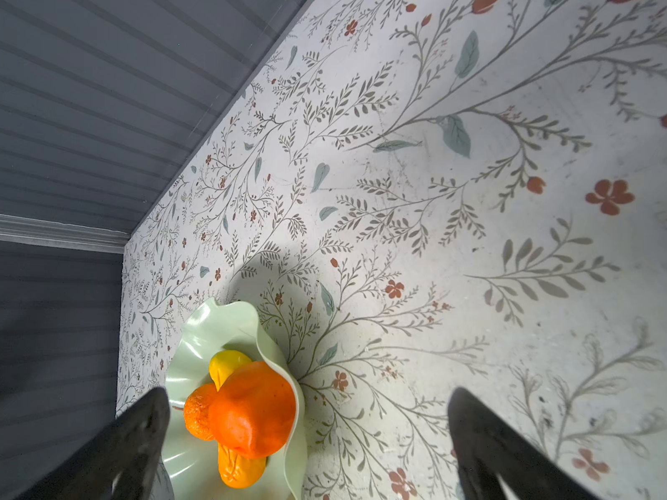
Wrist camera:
estimated depth of the spot at 224,327 (centimetres) = 29.8
sensor-to-spot at 211,141 distance (centimetres) = 45.8
the spot at 534,134 observed depth (centimetres) = 17.8
